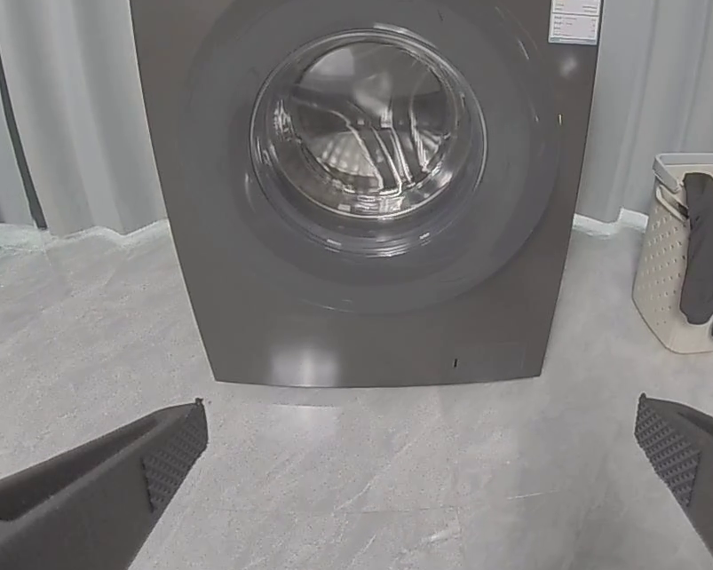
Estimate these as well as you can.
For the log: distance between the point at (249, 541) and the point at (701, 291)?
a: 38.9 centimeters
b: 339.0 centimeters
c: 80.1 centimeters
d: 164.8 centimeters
c

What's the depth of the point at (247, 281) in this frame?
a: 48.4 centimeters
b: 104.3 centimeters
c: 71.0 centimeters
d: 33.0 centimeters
c

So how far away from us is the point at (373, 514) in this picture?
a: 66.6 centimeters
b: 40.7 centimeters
a

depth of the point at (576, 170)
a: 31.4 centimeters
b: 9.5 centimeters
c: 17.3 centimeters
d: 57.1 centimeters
d

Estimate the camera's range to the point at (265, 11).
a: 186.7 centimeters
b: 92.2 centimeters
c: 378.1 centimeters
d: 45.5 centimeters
d

